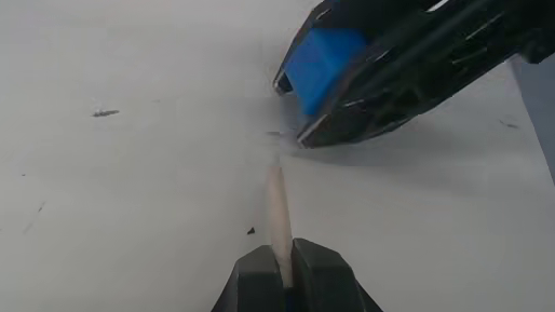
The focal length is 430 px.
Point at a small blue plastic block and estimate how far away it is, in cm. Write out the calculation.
Pixel: (325, 51)
Endpoints: (295, 93), (344, 29)
Span in the image = sqrt((344 - 295)^2 + (93 - 29)^2) = 81 px
True span ≈ 2.7 cm
Distance = focal length * true span / span in the image = 430 * 2.7 / 81 = 14.3 cm
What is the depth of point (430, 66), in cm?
11.6
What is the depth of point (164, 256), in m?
0.115
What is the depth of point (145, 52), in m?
0.171
